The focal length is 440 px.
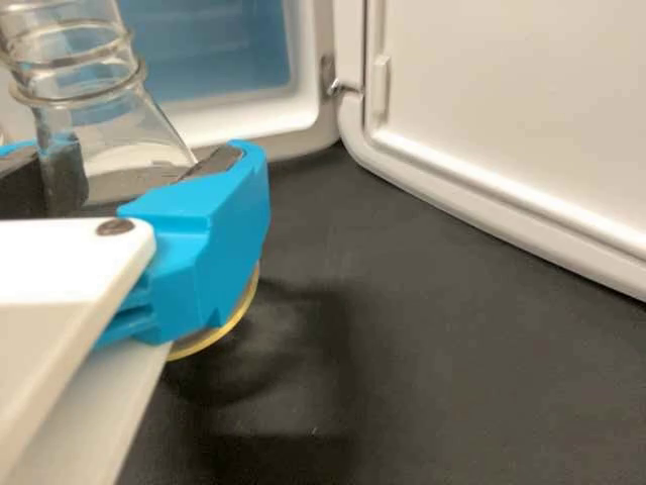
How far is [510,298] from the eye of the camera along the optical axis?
0.234 meters

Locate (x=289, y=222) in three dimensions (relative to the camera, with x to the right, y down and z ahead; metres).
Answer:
(-0.020, -0.014, 0.294)

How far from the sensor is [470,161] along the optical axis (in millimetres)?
260

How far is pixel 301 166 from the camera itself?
345mm

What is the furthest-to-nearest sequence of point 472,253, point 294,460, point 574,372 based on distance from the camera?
point 472,253 → point 574,372 → point 294,460

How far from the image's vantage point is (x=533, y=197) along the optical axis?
0.779ft

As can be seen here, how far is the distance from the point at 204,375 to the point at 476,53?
0.213m

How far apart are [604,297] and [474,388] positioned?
0.303 ft

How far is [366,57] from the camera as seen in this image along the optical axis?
0.937ft

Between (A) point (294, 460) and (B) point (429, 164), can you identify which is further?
(B) point (429, 164)

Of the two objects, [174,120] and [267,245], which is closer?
[267,245]

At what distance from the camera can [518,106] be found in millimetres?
224

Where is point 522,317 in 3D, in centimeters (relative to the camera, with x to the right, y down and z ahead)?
(10.3, 3.8, 22.4)

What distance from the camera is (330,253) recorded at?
27.0 cm

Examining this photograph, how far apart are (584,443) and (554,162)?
12.9 centimetres

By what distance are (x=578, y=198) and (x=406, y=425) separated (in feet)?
0.459

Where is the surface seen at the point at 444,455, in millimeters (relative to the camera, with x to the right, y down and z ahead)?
(50, 85, 177)

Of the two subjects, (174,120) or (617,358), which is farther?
(174,120)

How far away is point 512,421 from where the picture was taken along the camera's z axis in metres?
0.186

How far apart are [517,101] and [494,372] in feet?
0.439

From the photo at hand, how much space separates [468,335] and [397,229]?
0.087m

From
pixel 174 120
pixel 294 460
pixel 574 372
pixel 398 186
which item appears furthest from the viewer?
pixel 174 120

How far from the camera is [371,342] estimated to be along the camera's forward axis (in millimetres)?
219
